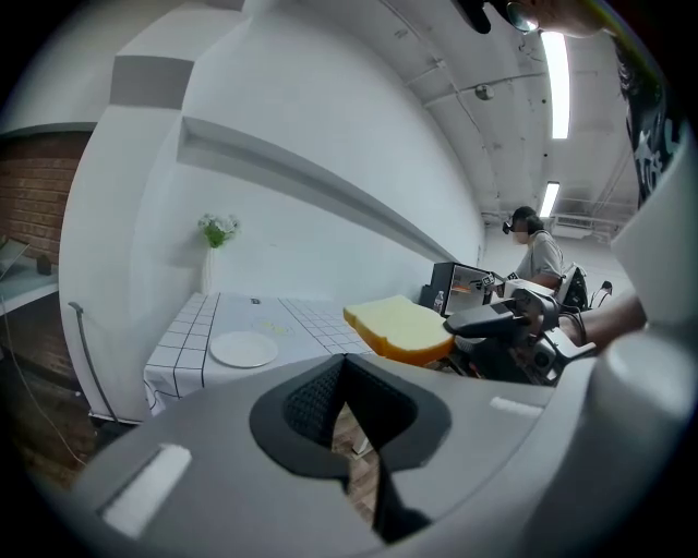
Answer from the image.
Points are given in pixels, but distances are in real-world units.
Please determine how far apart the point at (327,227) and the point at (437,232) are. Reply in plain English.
Roughly 51.9 inches in a straight line.
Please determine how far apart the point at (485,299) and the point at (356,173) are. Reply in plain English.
Roughly 56.4 inches in a straight line.
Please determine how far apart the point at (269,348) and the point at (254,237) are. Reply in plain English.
Roughly 23.9 inches in a straight line.
